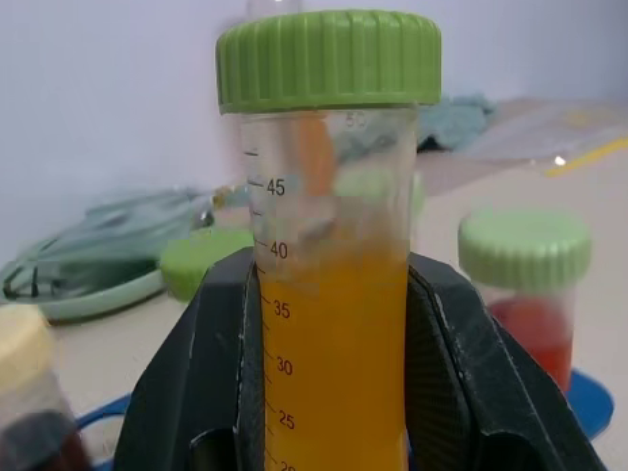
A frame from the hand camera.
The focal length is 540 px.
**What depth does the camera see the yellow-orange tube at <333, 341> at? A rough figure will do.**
about 3 inches

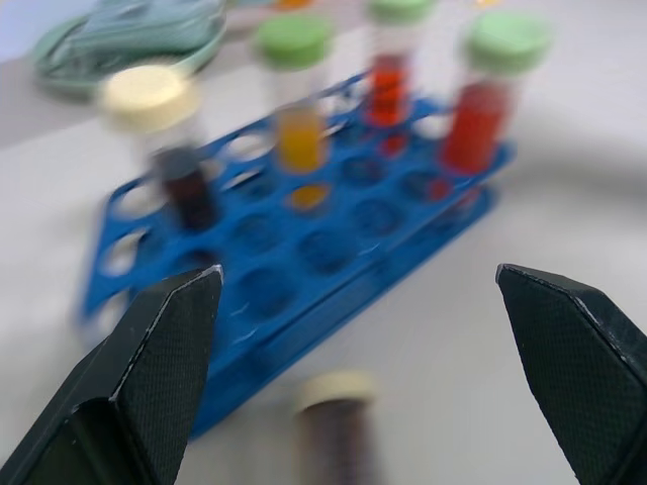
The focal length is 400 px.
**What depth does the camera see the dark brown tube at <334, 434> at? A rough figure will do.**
about 6 inches

